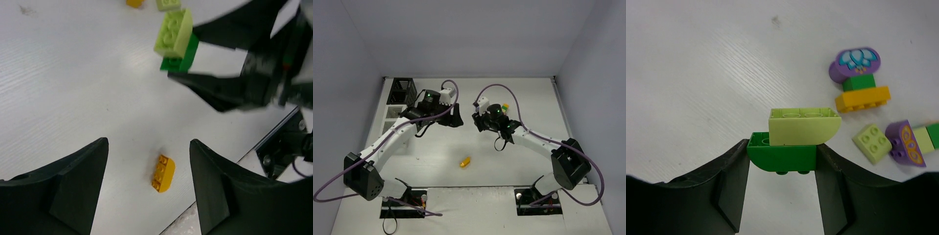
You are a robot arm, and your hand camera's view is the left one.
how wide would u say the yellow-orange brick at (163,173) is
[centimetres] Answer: That'd be about 3.6 centimetres.
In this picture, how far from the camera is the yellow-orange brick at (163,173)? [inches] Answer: 13.4 inches from the camera.
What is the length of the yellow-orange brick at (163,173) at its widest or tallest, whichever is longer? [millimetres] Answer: It's about 64 millimetres long.
